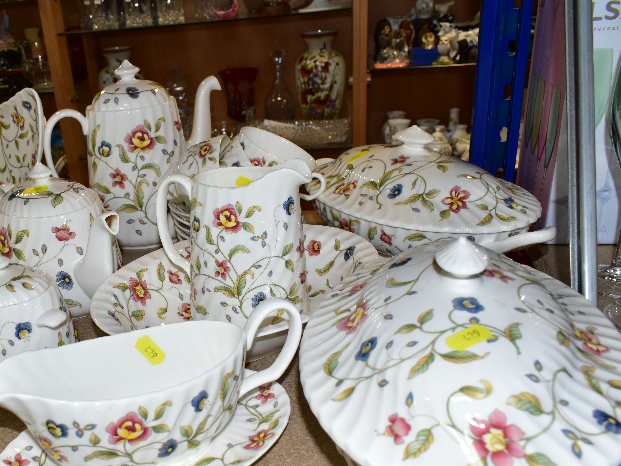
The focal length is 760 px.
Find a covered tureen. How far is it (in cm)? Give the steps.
Location: (423, 199)
Opposite edges: (314, 182), (554, 229)
Apparent size = sqrt((554 - 314)^2 + (229 - 182)^2) = 245 px
Actual size: about 21.5 cm
Distance = focal length * actual size / apparent size = 760 * 21.5 / 245 = 66.7 cm
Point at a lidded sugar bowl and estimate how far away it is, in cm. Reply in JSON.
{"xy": [2, 317], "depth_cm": 59.3}
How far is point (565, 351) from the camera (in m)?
0.44
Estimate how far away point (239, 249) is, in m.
0.59
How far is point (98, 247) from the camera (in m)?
0.69
